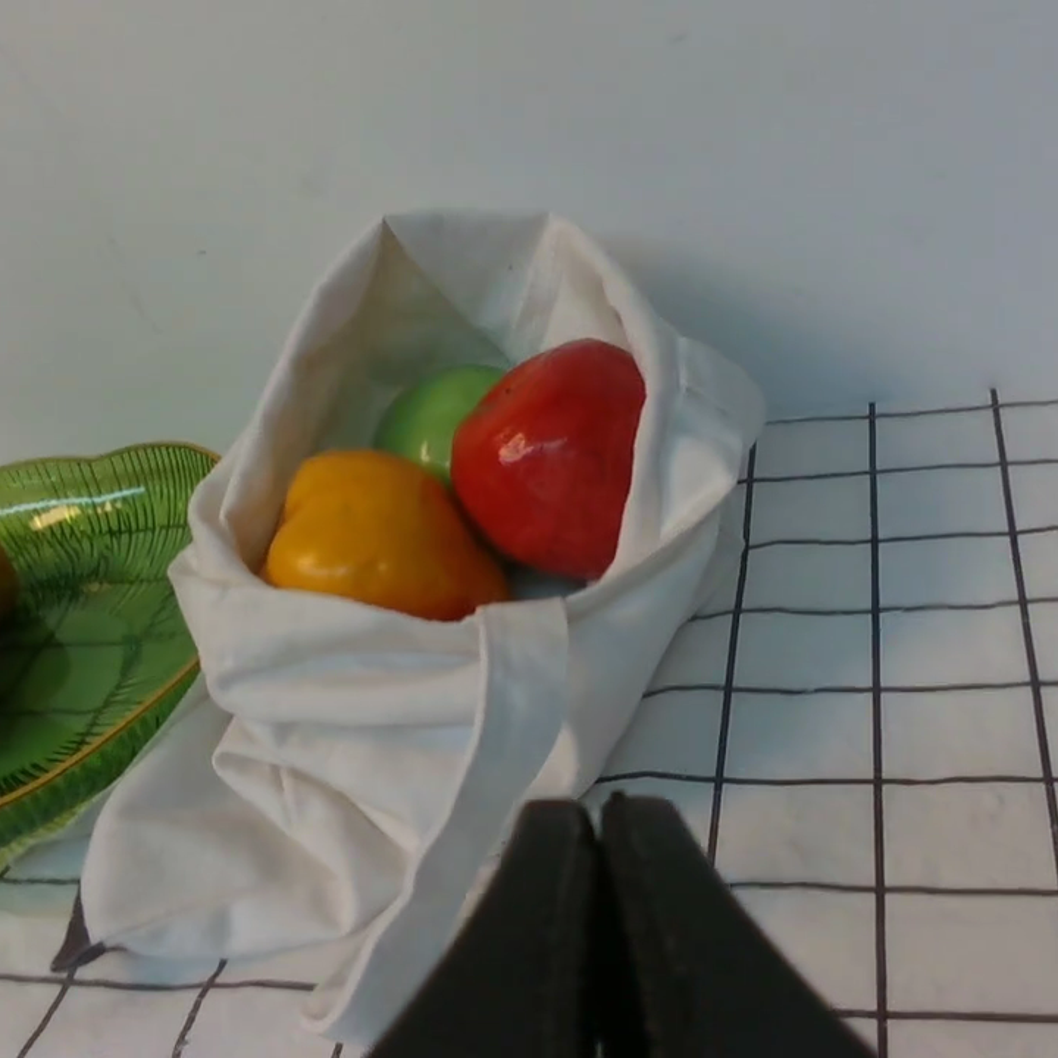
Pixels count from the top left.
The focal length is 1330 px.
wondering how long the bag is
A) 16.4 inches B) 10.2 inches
B)

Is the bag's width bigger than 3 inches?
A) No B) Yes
B)

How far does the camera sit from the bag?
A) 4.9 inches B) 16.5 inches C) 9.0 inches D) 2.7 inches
B)

